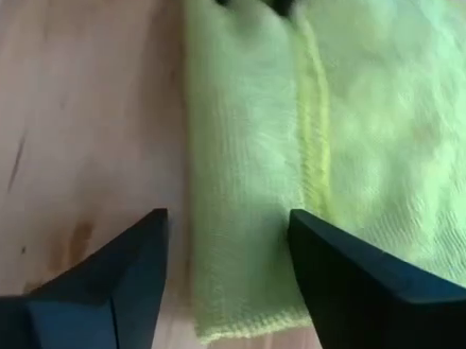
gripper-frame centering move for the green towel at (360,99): right 5.3cm; up 3.3cm
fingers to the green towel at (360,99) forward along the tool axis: 4.1cm
